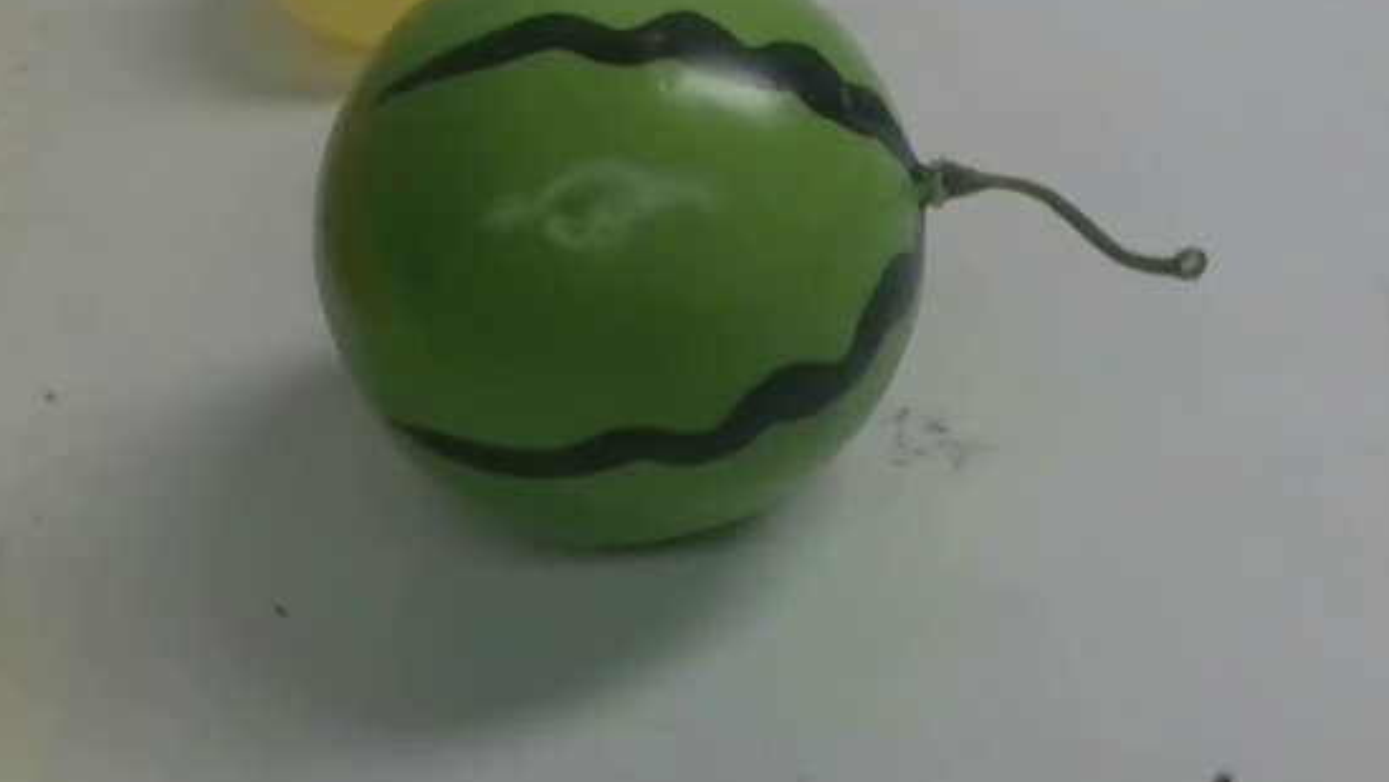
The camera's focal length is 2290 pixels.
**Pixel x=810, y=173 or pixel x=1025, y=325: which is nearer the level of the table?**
Pixel x=1025, y=325 is lower.

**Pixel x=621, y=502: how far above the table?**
It's 0.023 metres up.

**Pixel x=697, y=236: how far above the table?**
Its height is 0.059 metres.

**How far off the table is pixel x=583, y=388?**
It's 0.045 metres up.

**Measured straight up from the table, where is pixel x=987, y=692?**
Its height is 0.000 metres.

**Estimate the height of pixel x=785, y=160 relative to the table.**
It's 0.063 metres up.

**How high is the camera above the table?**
The camera is at 0.217 metres.

